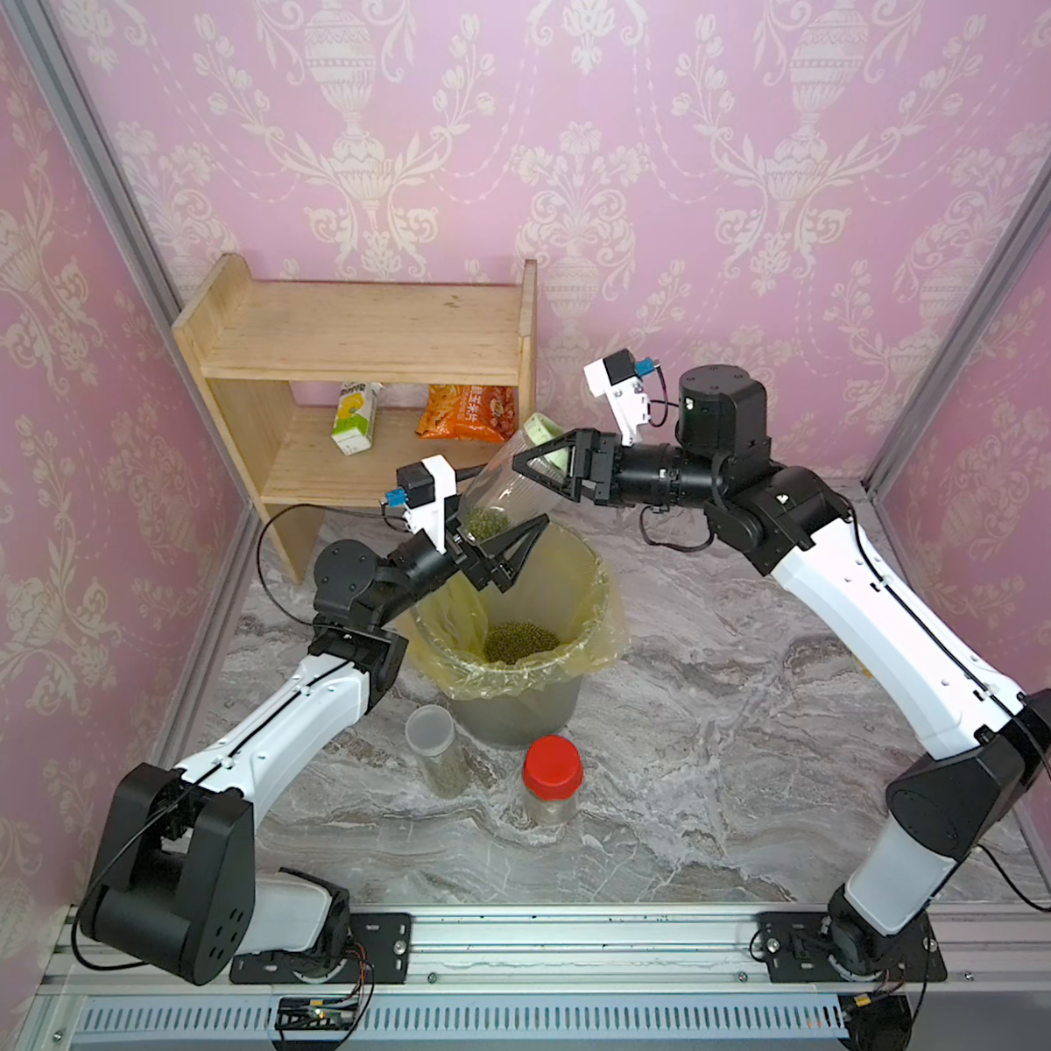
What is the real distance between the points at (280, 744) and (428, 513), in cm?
23.4
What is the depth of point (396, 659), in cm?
64.3
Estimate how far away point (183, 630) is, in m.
1.060
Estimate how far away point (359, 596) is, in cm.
57.0
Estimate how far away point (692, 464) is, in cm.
57.4
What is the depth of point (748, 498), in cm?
52.0
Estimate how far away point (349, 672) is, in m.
0.593
